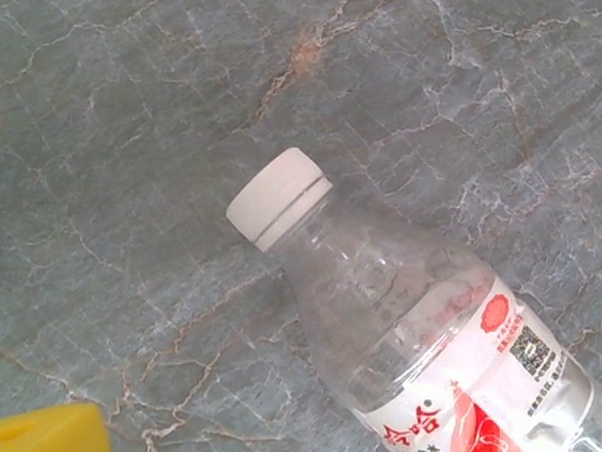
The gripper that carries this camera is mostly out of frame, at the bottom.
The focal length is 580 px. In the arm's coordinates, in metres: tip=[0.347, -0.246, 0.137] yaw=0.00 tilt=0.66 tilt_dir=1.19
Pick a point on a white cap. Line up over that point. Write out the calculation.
White cap: at (278, 196)
Where the gripper would land: (314, 372)
Error right in the picture ≈ -0.014 m
Error up in the picture ≈ 0.053 m
Picture right, in the arm's axes = (cos(yaw), sin(yaw)) = (cos(0.00), sin(0.00)) = (1.000, 0.000)
Picture up, in the arm's axes = (-sin(yaw), cos(yaw)) = (0.000, 1.000)
Move = error right × picture right + error up × picture up = -0.014 × (1.000, 0.000) + 0.053 × (0.000, 1.000) = (-0.014, 0.053) m
Goal = tip + move = (0.347, -0.246) + (-0.014, 0.053) = (0.333, -0.193) m
Distance to move = √((-0.014)² + 0.053²) = 0.055 m
Lined up before the move (within 0.02 m)? 0.055 ≥ 0.02, so no
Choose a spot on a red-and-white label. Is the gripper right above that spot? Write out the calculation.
Red-and-white label: at (487, 410)
Where the gripper would land: (314, 372)
Error right in the picture ≈ 0.045 m
Error up in the picture ≈ -0.009 m
Picture right, in the arm's axes = (cos(yaw), sin(yaw)) = (cos(0.00), sin(0.00)) = (1.000, 0.000)
Picture up, in the arm's axes = (-sin(yaw), cos(yaw)) = (0.000, 1.000)
Move = error right × picture right + error up × picture up = 0.045 × (1.000, 0.000) + (-0.009) × (0.000, 1.000) = (0.045, -0.009) m
Goal = tip + move = (0.347, -0.246) + (0.045, -0.009) = (0.392, -0.255) m
Distance to move = √(0.045² + (-0.009)²) = 0.046 m
Lined up (within 0.02 m)? 0.046 ≥ 0.02, so no
